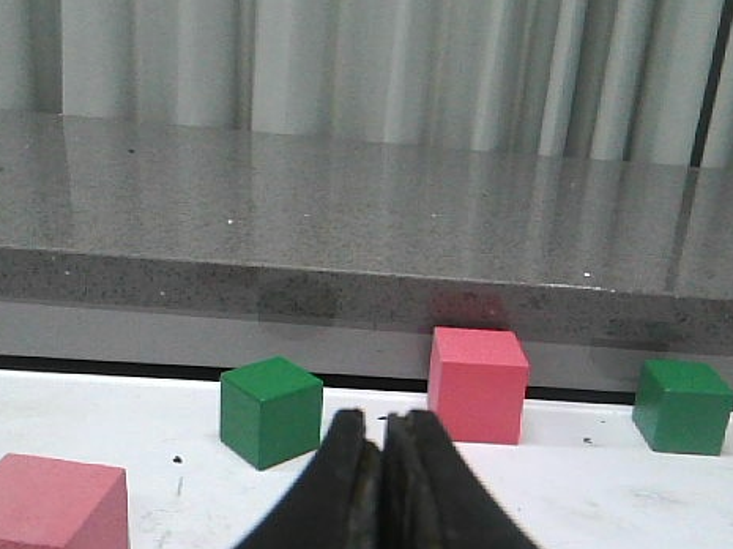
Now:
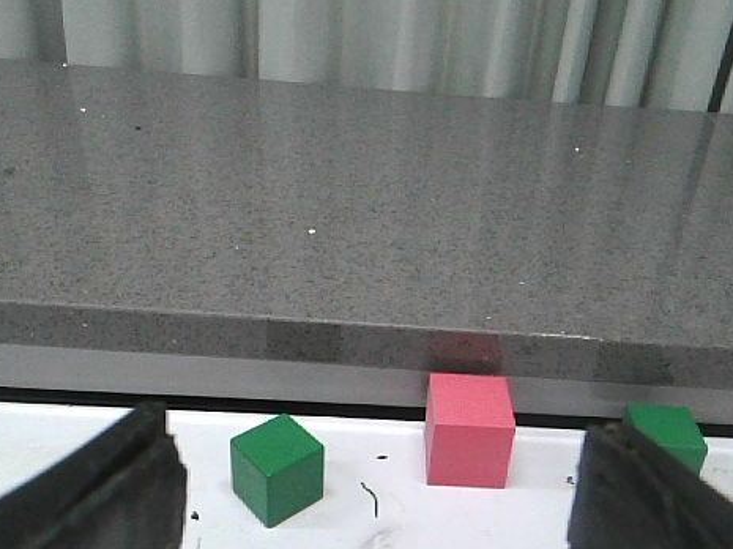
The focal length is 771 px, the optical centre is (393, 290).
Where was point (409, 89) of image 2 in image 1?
[398, 141]
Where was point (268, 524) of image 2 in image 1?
[259, 467]
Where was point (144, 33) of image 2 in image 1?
[141, 88]
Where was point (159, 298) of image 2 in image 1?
[149, 249]
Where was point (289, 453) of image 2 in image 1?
[285, 383]
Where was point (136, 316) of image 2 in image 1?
[123, 262]
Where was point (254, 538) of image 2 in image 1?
[243, 479]
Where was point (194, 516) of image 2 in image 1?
[177, 460]
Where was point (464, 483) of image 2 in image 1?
[473, 438]
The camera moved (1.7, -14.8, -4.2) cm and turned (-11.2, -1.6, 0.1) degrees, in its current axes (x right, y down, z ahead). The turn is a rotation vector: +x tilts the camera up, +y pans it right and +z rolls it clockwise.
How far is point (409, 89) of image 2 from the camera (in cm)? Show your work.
In image 1: (398, 141)
Lens distortion: small
Corrected for the turn = (398, 141) rotated by (11.2, 1.6, -0.1) degrees = (420, -24)
Parallax in y = -24 - 89 = -113 px
Pixels from centre = -24 - 290 = -314 px
Depth = (focal length * move down - pixels from centre * move ahead) / parallax = (771 * (-14.8) - (-314) * (-4.2)) / (-113) = (-11410.8 - 1318.8) / (-113) = -12729.6 / (-113) = 112.7 cm
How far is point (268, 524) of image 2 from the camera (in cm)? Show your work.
In image 1: (259, 467)
Lens distortion: small
Corrected for the turn = (259, 467) rotated by (11.2, 1.6, -0.1) degrees = (284, 313)
Parallax in y = 313 - 524 = -211 px
Pixels from centre = 313 - 290 = 23 px
Depth = (focal length * move down - pixels from centre * move ahead) / parallax = (771 * (-14.8) - 23 * (-4.2)) / (-211) = (-11410.8 - (-96.6)) / (-211) = -11314.2 / (-211) = 53.6 cm
